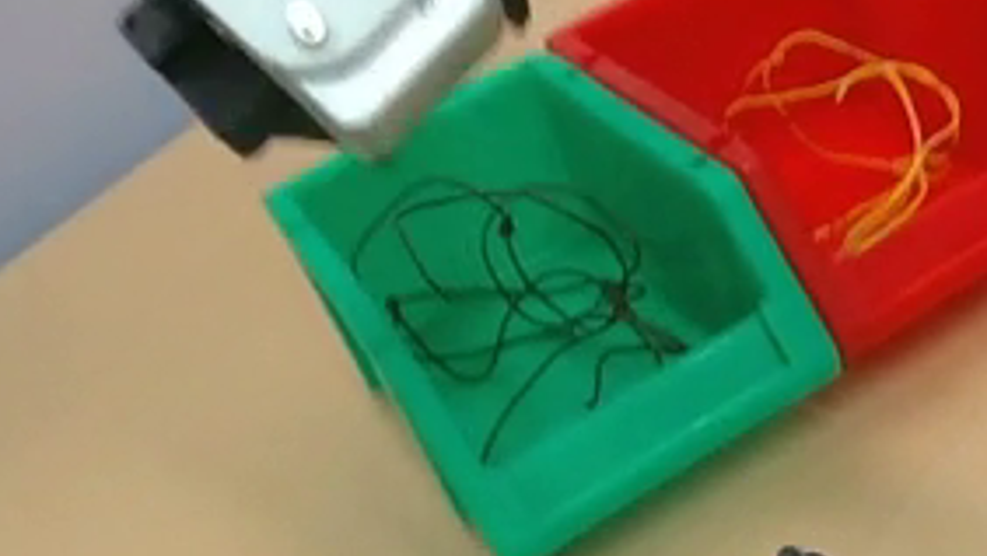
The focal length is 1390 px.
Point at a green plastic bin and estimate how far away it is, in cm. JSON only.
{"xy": [530, 176], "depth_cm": 51.9}
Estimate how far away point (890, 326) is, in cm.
41.9
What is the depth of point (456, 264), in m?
0.523
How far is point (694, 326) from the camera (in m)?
0.480
